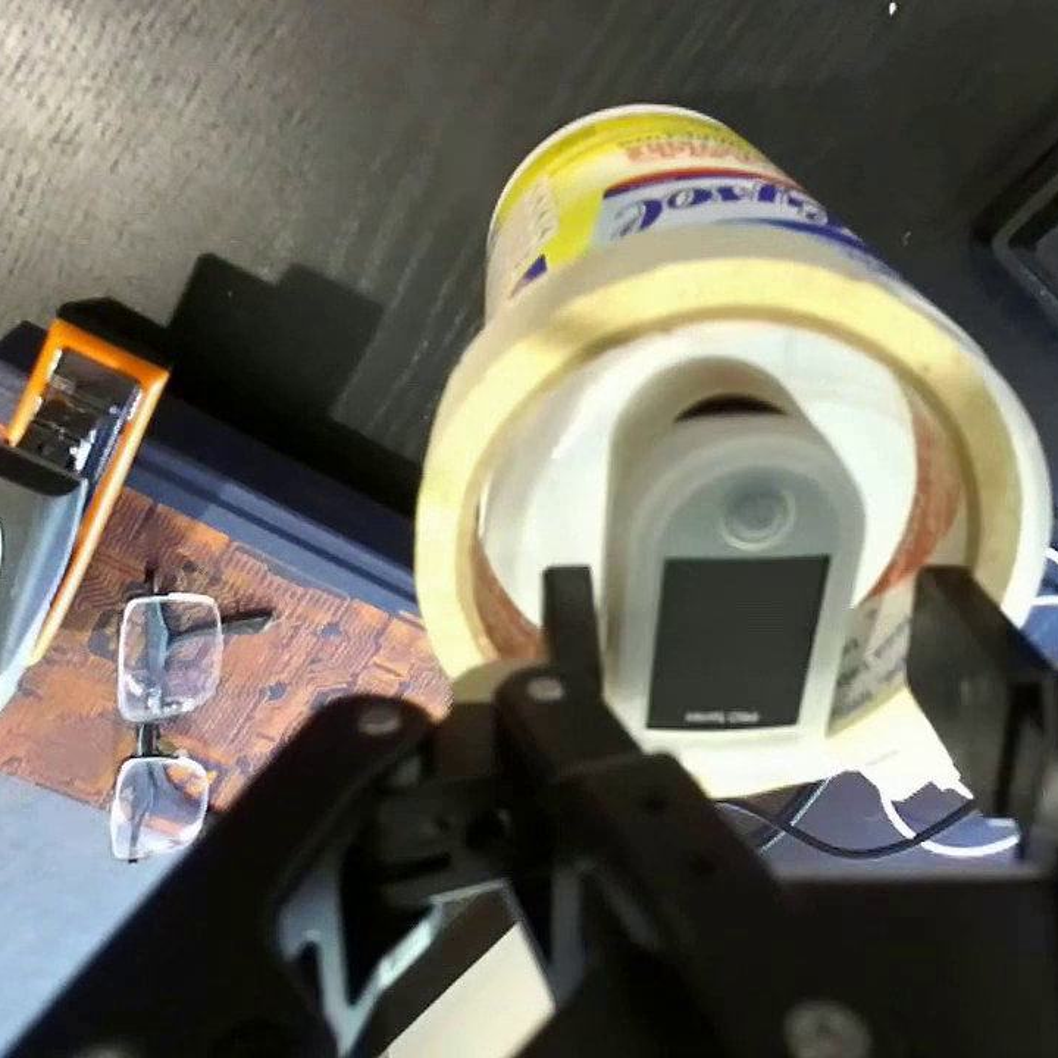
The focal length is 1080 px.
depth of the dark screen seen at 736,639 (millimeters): 171
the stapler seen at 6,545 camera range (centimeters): 27
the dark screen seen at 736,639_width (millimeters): 26
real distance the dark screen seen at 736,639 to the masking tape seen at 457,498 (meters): 0.05
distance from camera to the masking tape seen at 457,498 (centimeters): 17
